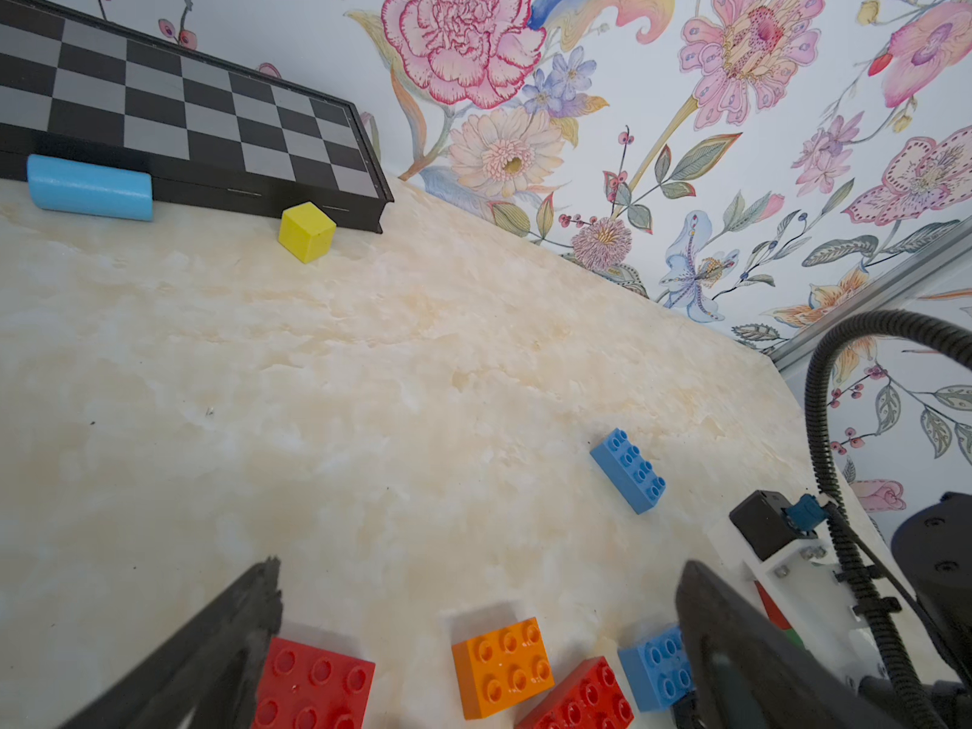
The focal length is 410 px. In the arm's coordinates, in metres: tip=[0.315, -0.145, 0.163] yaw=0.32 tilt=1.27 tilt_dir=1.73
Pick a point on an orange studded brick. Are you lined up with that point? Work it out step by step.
Orange studded brick: pixel (502, 661)
Going straight down, the gripper lands at: (336, 674)
Error right in the image ≈ 0.084 m
Error up in the image ≈ 0.010 m
Image right, in the arm's axes = (cos(yaw), sin(yaw)) = (cos(0.32), sin(0.32)) = (0.949, 0.315)
Image up, in the arm's axes = (-sin(yaw), cos(yaw)) = (-0.315, 0.949)
Move = error right * image right + error up * image up = 0.084 * (0.949, 0.315) + 0.010 * (-0.315, 0.949) = (0.077, 0.036) m
Target = tip + move = (0.315, -0.145) + (0.077, 0.036) = (0.392, -0.109) m
Length of the move = sqrt(0.077^2 + 0.036^2) = 0.085 m
Lined up (within 0.02 m)? 0.085 >= 0.02, so no
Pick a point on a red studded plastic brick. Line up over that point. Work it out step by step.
Red studded plastic brick: pixel (311, 685)
Going straight down, the gripper lands at: (336, 674)
Error right in the image ≈ -0.009 m
Error up in the image ≈ -0.004 m
Image right, in the arm's axes = (cos(yaw), sin(yaw)) = (cos(0.32), sin(0.32)) = (0.949, 0.315)
Image up, in the arm's axes = (-sin(yaw), cos(yaw)) = (-0.315, 0.949)
Move = error right * image right + error up * image up = -0.009 * (0.949, 0.315) + (-0.004) * (-0.315, 0.949) = (-0.007, -0.007) m
Target = tip + move = (0.315, -0.145) + (-0.007, -0.007) = (0.308, -0.152) m
Length of the move = sqrt((-0.007)^2 + (-0.007)^2) = 0.010 m
Lined up already (within 0.02 m)? 0.010 < 0.02, so yes
